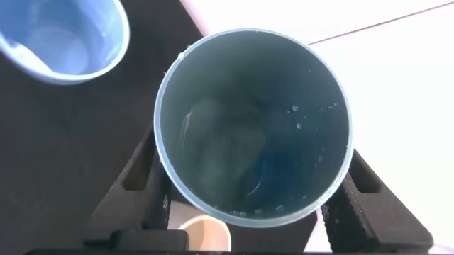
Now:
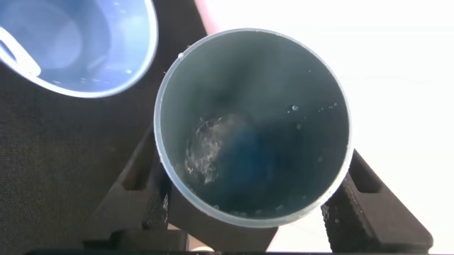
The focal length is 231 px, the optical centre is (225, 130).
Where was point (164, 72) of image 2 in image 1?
[164, 72]
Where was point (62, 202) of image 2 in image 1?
[85, 187]
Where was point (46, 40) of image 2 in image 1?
[58, 53]
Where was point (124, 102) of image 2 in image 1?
[129, 99]
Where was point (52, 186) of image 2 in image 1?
[75, 173]
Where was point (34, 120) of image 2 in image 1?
[55, 118]
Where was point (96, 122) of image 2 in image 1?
[107, 118]
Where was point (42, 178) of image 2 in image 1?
[66, 166]
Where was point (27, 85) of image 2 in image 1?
[48, 90]
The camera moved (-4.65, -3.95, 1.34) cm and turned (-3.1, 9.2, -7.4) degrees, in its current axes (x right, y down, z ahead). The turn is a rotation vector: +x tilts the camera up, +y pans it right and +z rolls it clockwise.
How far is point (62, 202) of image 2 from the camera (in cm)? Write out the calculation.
Match in image 1: (85, 187)
Lens distortion: small
Without the rotation = (85, 187) rotated by (3.1, -9.2, 7.4) degrees = (24, 157)
Parallax in y = 157 − 202 = -45 px
Pixels from centre = 157 − 130 = 27 px
Depth = (focal length × move down − pixels from centre × move ahead) ÷ parallax = (231 × (-3.95) − 27 × 1.34) ÷ (-45) = (-912.45 − 36.18) ÷ (-45) = -948.63 ÷ (-45) = 21.1 cm
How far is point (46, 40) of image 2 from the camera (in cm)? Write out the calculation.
Match in image 1: (58, 53)
Lens distortion: small
Without the rotation = (58, 53) rotated by (3.1, -9.2, 7.4) degrees = (3, -1)
Parallax in x = 3 − 46 = -43 px
Pixels from centre = 3 − 225 = -222 px
Depth = (focal length × move right − pixels from centre × move ahead) ÷ parallax = (231 × (-4.65) − (-222) × 1.34) ÷ (-43) = (-1074.15 − (-297.48)) ÷ (-43) = -776.67 ÷ (-43) = 18.1 cm
